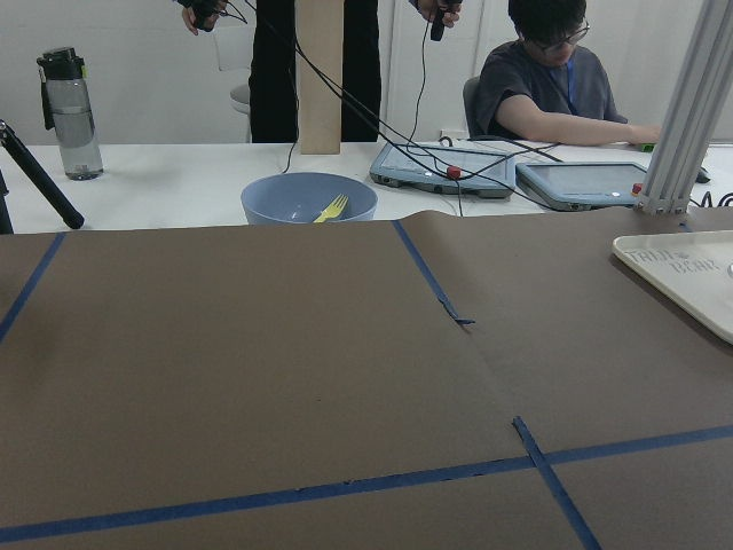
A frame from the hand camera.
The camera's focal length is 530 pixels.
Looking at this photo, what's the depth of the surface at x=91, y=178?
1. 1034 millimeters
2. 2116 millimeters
1
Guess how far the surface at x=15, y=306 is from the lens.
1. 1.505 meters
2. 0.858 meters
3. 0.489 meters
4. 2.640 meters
3
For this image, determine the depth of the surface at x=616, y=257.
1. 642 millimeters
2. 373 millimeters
1
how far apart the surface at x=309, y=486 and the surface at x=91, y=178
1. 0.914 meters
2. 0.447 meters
1
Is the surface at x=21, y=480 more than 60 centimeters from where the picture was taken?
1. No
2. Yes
1
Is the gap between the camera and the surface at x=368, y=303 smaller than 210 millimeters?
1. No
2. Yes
1
